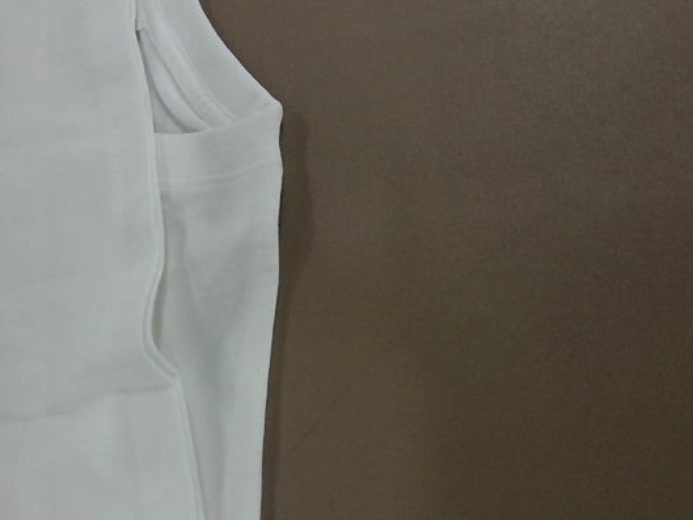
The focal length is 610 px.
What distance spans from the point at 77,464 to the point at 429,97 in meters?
0.194

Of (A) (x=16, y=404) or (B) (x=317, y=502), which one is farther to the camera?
(A) (x=16, y=404)

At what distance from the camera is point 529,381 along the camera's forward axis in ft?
0.685

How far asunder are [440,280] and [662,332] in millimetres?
73

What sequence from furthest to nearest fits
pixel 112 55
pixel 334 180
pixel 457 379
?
pixel 112 55
pixel 334 180
pixel 457 379

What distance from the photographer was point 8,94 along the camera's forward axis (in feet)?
0.903

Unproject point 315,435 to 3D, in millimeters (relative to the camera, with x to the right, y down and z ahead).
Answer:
(-11, 63, 220)

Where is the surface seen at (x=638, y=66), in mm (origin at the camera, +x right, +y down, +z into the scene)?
(106, -71, 222)

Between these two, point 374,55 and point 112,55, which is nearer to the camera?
point 374,55

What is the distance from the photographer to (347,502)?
0.213 m

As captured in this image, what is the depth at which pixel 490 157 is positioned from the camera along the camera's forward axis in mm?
227

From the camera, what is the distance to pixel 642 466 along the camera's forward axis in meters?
0.197

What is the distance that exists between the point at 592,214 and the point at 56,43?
245 millimetres

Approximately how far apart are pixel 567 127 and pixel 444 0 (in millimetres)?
73

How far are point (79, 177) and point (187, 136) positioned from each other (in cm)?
5.3

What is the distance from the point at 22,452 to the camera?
0.235 meters

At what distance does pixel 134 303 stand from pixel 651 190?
19.5cm

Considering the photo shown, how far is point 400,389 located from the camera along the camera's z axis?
0.712 feet

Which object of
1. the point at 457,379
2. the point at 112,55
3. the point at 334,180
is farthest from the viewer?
the point at 112,55

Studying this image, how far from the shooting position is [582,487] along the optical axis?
199 mm

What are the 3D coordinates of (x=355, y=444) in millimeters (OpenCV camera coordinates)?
(3, 65, 216)

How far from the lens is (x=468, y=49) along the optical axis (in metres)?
0.237

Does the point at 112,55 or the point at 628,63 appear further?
the point at 112,55
